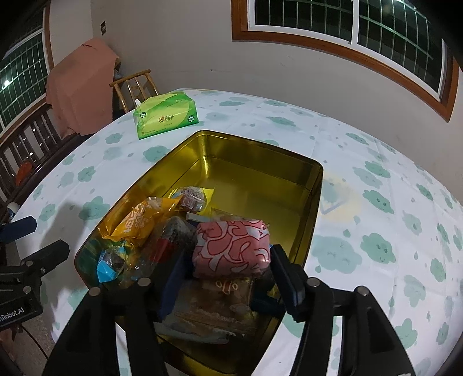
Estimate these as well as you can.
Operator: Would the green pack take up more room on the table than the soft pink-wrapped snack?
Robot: yes
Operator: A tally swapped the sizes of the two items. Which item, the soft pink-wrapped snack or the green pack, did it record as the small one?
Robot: the green pack
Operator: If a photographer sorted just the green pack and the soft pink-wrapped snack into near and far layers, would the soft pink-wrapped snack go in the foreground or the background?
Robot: the foreground
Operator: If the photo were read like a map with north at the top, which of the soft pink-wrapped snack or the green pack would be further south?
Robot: the soft pink-wrapped snack
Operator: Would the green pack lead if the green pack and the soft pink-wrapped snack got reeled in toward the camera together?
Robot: no
